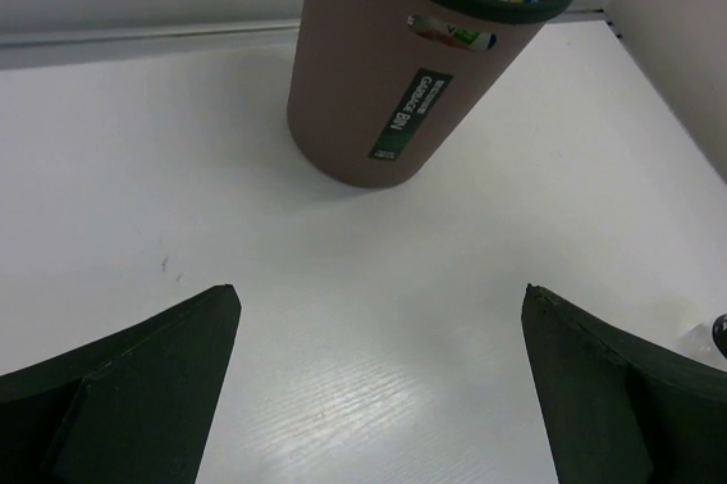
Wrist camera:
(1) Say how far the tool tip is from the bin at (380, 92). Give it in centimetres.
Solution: The bin at (380, 92) is located 26.7 cm from the end effector's fingertips.
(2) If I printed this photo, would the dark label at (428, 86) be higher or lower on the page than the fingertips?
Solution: The dark label at (428, 86) is higher in the photo.
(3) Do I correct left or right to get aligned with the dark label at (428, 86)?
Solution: Compared with the jaws, the dark label at (428, 86) is off to the right.
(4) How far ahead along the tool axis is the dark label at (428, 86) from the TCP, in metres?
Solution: The along-axis distance from the fingertips to the dark label at (428, 86) works out to 0.244 m.
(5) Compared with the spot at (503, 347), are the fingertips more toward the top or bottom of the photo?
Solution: The fingertips are closer to the top edge than the spot at (503, 347).
